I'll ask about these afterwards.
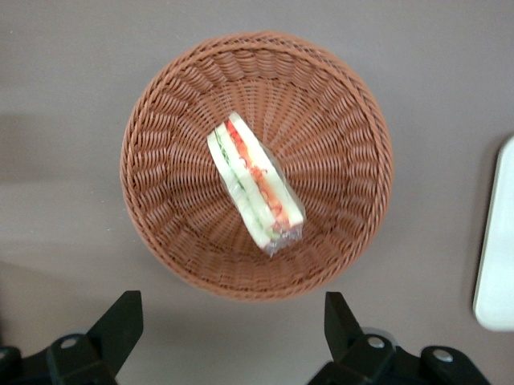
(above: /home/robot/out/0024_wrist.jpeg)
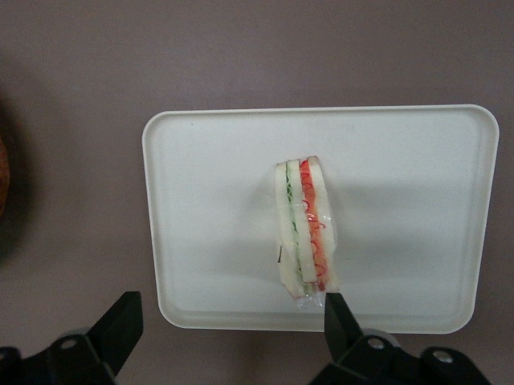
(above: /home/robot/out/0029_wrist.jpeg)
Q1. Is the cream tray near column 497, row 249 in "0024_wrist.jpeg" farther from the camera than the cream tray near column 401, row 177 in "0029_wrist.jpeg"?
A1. yes

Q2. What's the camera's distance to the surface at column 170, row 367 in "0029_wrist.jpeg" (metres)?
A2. roughly 0.419 m

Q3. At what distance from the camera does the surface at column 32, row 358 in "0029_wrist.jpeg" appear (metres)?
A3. roughly 0.104 m

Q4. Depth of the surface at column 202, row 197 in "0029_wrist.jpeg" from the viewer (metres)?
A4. roughly 0.364 m

